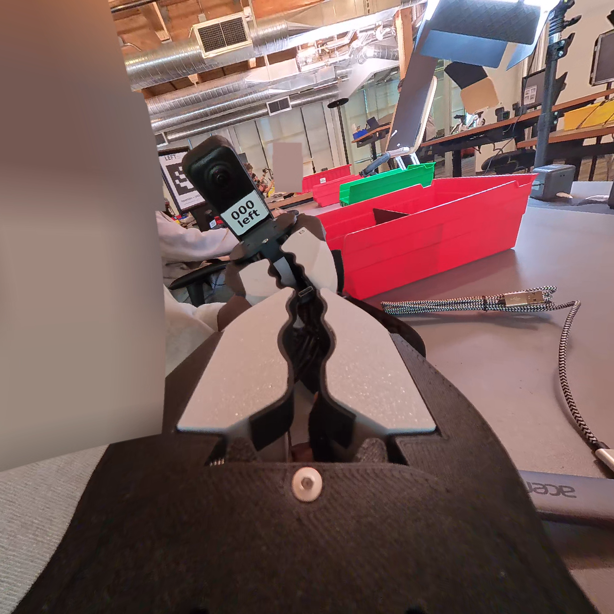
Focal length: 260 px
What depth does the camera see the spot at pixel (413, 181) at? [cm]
84.6

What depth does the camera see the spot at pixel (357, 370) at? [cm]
8.0

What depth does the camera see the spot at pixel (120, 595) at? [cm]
3.8

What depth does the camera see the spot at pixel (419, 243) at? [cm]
35.0

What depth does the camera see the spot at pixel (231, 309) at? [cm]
30.8

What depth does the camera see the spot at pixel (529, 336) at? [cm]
23.9

